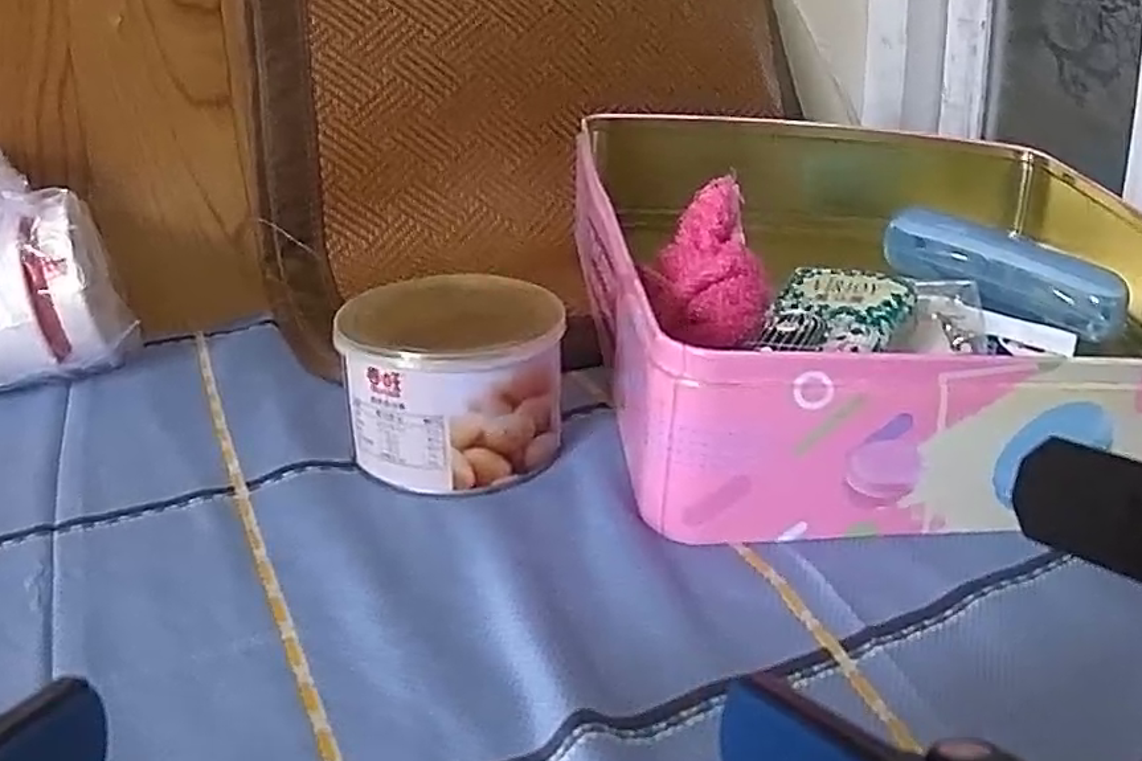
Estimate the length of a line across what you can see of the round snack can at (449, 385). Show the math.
Real span ≈ 7.5 cm
Opposite edges: (346, 385), (561, 385)
Span in the image = 561 − 346 = 215 px
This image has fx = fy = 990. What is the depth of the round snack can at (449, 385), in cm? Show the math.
Distance from the camera = focal length × real span ÷ span in the image = 990 × 7.5 ÷ 215 = 34.5 cm
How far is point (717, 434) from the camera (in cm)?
29.0
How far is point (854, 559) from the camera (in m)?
0.30
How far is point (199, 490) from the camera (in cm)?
35.9
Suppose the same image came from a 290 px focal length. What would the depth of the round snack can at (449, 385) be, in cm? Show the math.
Distance from the camera = focal length × real span ÷ span in the image = 290 × 7.5 ÷ 215 = 10.1 cm
